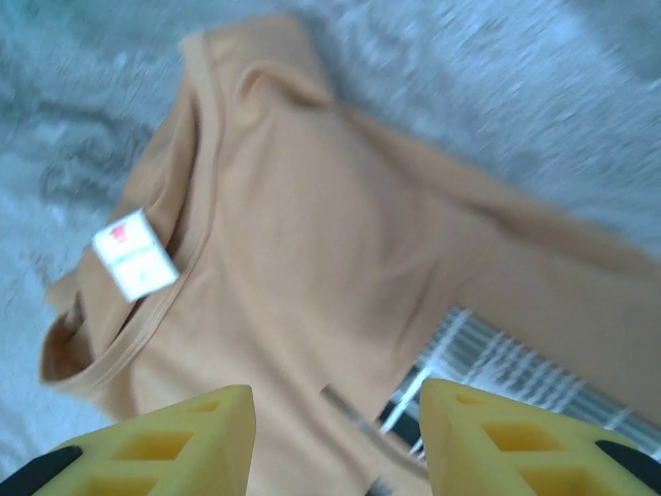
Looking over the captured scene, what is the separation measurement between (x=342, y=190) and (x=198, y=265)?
3.10 inches

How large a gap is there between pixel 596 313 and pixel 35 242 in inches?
13.52

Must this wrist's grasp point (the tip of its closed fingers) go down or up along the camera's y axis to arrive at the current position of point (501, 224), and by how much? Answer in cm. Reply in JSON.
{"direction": "up", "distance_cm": 4.4}

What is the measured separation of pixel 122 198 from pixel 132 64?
0.11 metres

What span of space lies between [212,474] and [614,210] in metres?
0.15

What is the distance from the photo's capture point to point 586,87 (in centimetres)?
15.3

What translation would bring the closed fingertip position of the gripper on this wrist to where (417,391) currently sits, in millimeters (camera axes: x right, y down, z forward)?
(30, 16, 51)

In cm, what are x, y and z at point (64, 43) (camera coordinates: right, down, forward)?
(-19.8, -15.2, 29.6)

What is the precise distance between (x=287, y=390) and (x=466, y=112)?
14.0 centimetres

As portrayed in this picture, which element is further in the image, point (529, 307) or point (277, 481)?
point (277, 481)

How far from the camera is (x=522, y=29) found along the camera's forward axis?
0.541 feet

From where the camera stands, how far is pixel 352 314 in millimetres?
154

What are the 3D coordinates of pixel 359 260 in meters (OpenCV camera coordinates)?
(0.011, 0.005, 0.154)

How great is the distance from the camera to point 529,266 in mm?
143

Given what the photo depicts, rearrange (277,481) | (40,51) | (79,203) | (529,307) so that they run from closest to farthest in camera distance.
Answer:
1. (529,307)
2. (277,481)
3. (79,203)
4. (40,51)

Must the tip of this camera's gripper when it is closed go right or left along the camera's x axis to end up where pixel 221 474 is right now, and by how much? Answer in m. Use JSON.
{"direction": "left", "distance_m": 0.020}

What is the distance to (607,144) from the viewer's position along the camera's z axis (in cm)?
14.9

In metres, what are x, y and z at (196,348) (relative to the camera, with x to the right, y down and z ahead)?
(-0.063, 0.047, 0.189)

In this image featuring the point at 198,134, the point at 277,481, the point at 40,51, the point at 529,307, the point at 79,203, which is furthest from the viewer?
the point at 40,51

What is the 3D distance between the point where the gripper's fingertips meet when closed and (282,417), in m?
0.09

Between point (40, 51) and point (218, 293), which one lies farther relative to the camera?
point (40, 51)

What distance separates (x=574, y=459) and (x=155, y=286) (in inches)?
6.78

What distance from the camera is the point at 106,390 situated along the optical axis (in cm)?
20.1

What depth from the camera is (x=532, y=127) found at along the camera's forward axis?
160 mm

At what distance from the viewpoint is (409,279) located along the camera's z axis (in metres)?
0.15

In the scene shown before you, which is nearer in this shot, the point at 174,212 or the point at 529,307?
the point at 529,307

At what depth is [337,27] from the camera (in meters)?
0.20
